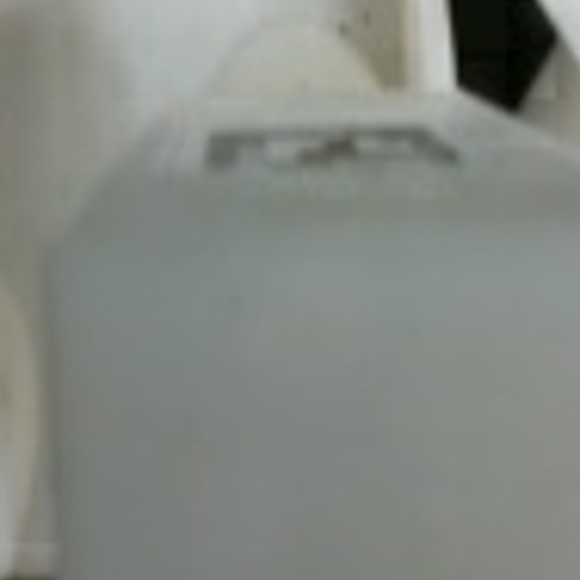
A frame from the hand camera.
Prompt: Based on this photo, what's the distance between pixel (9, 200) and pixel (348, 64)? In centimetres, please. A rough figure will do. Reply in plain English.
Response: The estimated distance from pixel (348, 64) to pixel (9, 200) is 5 centimeters.

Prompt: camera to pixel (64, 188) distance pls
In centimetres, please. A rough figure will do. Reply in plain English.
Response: The photo places pixel (64, 188) at a depth of 14 centimeters.

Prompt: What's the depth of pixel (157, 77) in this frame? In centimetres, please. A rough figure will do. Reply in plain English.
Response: Pixel (157, 77) appears at a camera distance of 14 centimeters.

